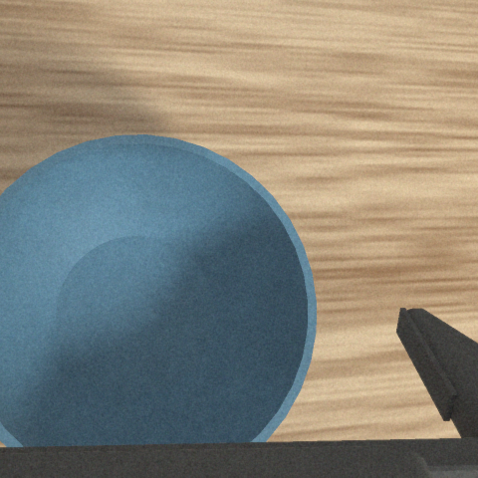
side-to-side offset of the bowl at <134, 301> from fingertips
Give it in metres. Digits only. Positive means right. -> -0.015
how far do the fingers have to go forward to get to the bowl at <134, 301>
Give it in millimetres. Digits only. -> 66
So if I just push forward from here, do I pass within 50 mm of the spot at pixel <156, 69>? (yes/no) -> yes
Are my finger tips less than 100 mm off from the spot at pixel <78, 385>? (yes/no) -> yes
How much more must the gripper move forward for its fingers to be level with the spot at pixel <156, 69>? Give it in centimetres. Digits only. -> 12.8
